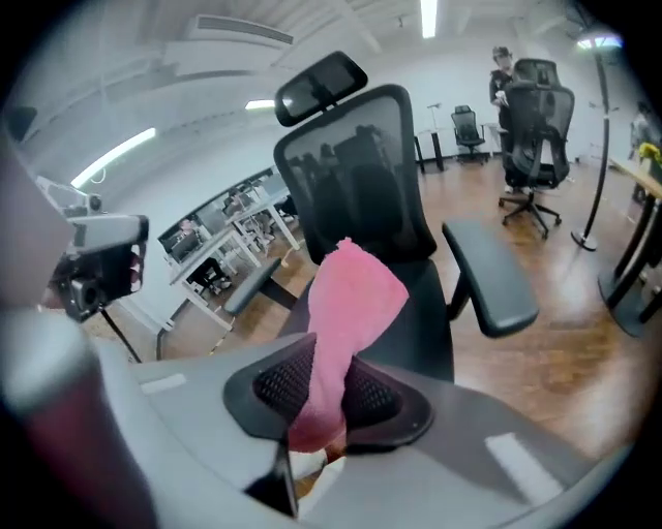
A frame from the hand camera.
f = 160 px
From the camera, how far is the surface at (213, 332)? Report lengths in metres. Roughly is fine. That's 1.45 m.
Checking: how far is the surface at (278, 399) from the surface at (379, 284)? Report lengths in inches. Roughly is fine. approx 4 in
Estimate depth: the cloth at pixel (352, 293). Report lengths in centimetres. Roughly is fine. About 11 cm.
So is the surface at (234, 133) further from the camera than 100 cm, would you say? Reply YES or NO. YES
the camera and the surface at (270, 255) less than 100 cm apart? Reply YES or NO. NO
